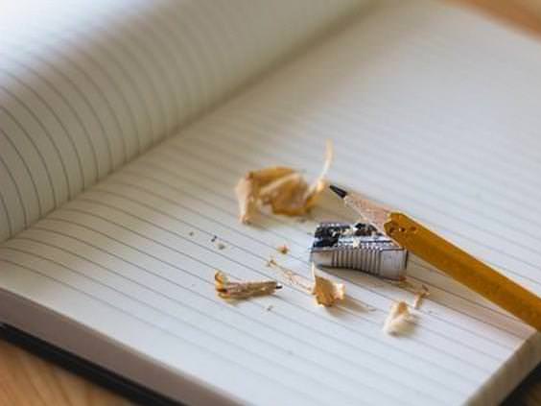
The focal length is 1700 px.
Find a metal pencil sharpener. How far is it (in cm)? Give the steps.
Pixel: (358, 250)
Edge pixels: (315, 238), (407, 262)
Apparent size = √((407 - 315)² + (262 - 238)²) = 95 px
Actual size ≈ 2.4 cm
Depth = focal length × actual size / apparent size = 1700 × 2.4 / 95 = 42.9 cm
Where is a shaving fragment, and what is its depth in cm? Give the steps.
Pixel: (280, 190)
Edge pixels: (238, 202), (324, 178)
Apparent size = √((324 - 238)² + (202 - 178)²) = 89 px
Actual size ≈ 2.4 cm
Depth = focal length × actual size / apparent size = 1700 × 2.4 / 89 = 45.8 cm
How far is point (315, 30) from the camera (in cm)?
52.6
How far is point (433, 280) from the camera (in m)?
0.43
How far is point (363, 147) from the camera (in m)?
0.48
